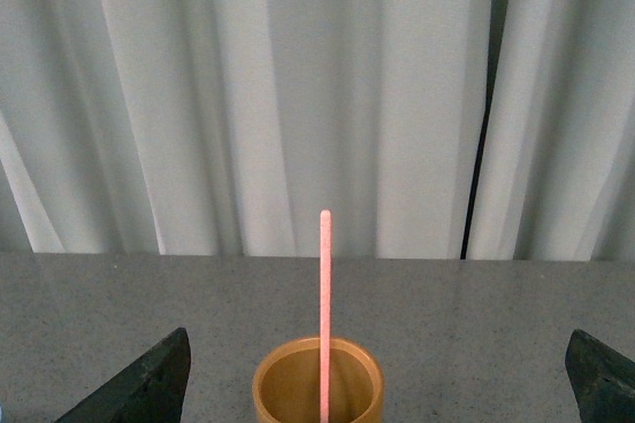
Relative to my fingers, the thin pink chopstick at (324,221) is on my left.
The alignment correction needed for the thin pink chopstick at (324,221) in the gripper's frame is 1.3 cm to the left and 7.0 cm down.
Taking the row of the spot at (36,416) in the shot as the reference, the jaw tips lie above it.
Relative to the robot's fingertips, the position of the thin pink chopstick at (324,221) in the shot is higher.
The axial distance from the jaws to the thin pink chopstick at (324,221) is 19.0 cm.
